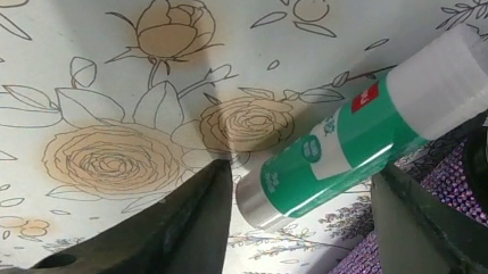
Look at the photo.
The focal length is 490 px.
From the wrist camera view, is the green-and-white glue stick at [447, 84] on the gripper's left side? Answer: No
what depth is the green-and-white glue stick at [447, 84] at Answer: Around 10.4 centimeters
